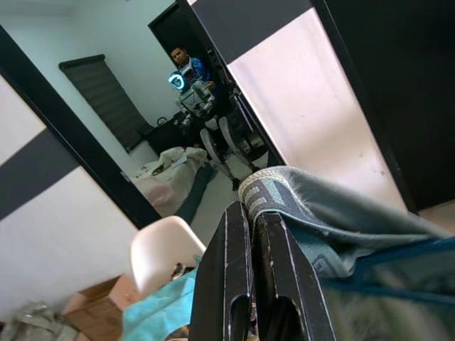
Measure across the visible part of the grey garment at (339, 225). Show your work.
Physical size ~ 3.7 cm
Edges: (319, 276), (353, 191)
Size in the image = sqrt((353 - 319)**2 + (276 - 191)**2) = 92 px
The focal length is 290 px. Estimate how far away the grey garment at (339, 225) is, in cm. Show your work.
Distance from the camera = focal length * physical size / size in the image = 290 * 3.7 / 92 = 11.7 cm
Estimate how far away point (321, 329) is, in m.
0.06
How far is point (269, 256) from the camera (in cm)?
7.4
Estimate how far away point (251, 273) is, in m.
0.07
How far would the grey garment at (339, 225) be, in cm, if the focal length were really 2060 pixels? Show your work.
Distance from the camera = focal length * physical size / size in the image = 2060 * 3.7 / 92 = 82.8 cm
